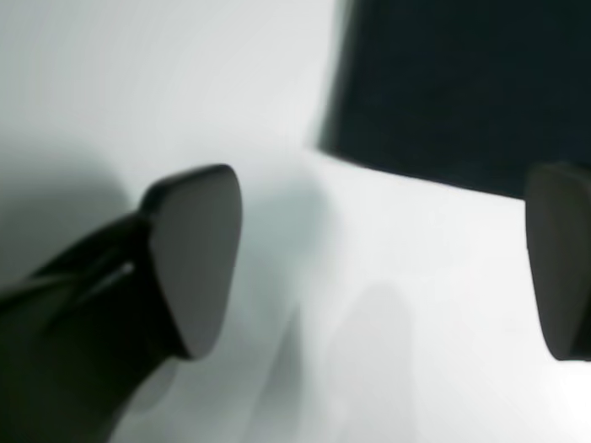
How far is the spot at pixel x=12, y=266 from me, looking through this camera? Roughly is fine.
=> Somewhere near 8 in.
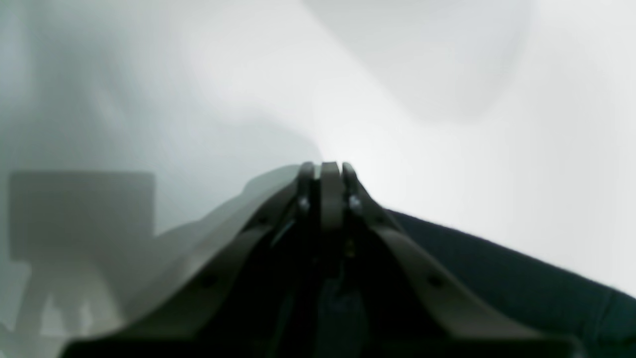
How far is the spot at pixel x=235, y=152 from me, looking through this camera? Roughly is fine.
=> Somewhere near 5 in.
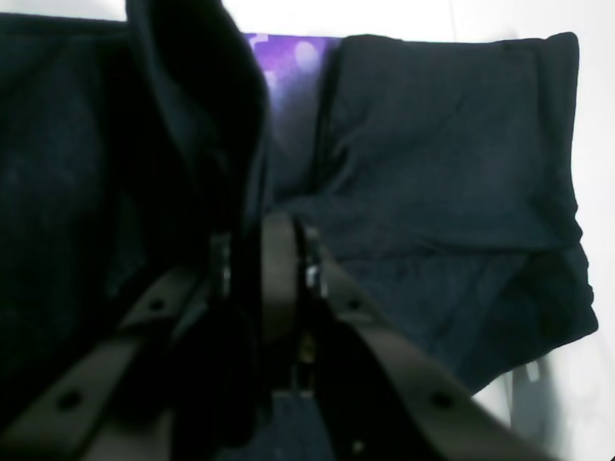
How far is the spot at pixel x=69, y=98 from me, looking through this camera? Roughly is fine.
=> Somewhere near 5 in.
